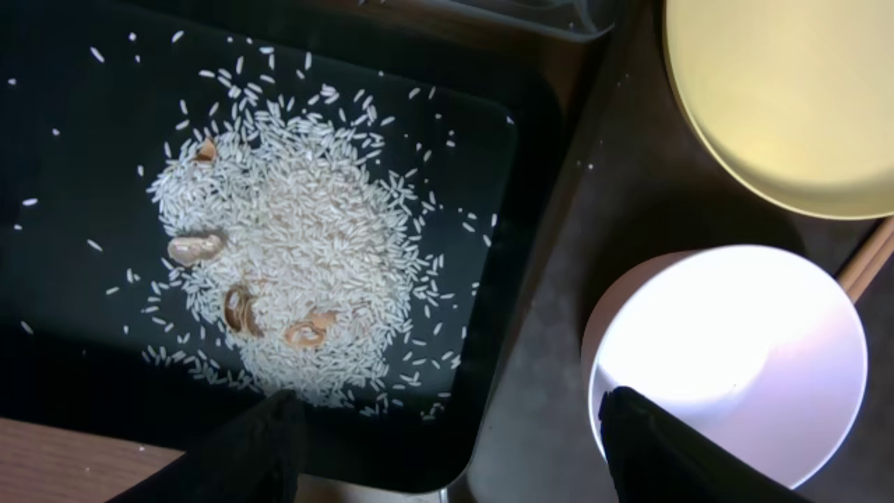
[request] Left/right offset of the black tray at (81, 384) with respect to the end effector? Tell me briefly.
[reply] Just about 17.2 cm left.
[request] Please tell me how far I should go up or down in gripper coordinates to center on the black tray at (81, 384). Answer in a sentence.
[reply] You'd move 7.6 cm down.
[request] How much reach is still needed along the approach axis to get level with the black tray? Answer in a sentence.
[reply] That'd be 9.0 cm.
